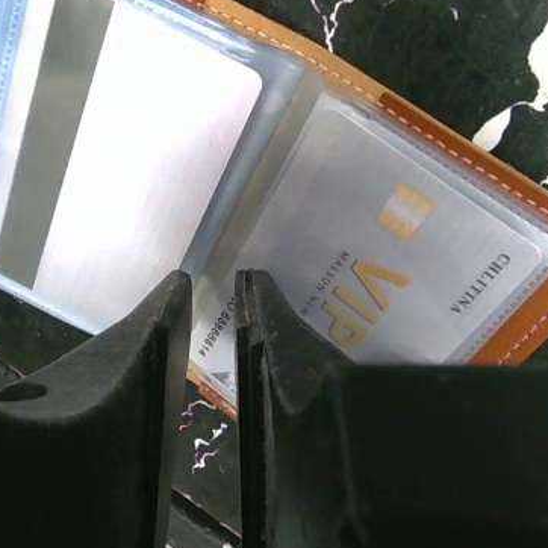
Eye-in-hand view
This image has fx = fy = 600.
Question: Checking alignment with the silver VIP card at (392, 252): does the arm go left or right? Tell me briefly.
Answer: From what I can see, right.

